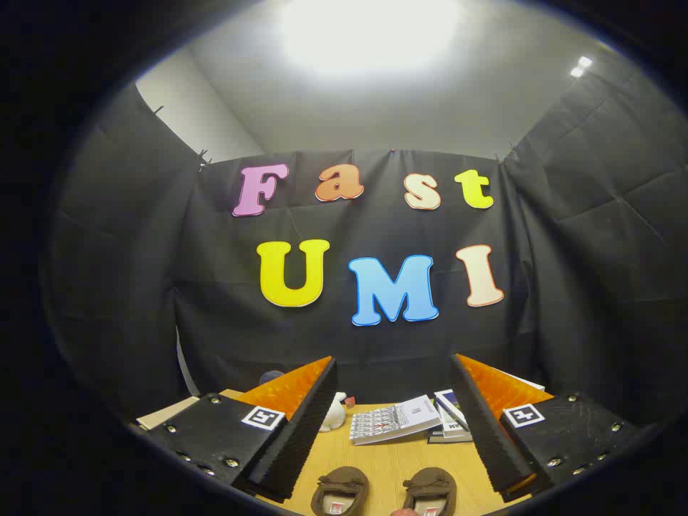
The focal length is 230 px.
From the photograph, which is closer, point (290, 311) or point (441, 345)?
point (441, 345)

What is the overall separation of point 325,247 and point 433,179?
2.174ft

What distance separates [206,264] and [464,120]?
2711 mm

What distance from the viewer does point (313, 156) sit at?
1.176 meters

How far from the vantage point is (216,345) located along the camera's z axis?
2.940 feet

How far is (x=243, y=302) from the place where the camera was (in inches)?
37.46

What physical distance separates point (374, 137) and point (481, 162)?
5.830 feet

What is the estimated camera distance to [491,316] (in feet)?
2.672

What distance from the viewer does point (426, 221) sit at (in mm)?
1000

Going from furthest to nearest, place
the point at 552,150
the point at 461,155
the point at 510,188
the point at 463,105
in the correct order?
the point at 463,105 → the point at 461,155 → the point at 510,188 → the point at 552,150

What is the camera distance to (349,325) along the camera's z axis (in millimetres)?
908

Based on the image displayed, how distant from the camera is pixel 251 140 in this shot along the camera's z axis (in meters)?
2.590

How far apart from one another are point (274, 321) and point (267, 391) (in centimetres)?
89.4

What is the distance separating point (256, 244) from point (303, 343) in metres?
0.536

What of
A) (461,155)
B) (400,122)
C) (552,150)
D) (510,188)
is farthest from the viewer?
(400,122)

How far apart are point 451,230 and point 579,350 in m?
0.797

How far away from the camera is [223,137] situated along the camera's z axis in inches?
78.43

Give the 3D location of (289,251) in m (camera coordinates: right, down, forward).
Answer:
(-0.241, -0.035, 1.024)

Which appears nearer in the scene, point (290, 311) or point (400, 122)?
point (290, 311)

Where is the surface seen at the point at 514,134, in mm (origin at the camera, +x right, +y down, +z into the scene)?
(1813, -1693, 1795)

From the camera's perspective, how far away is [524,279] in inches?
30.30

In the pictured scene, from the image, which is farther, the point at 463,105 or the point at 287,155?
the point at 463,105

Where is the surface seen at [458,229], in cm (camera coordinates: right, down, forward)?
(51.0, -15.3, 96.7)
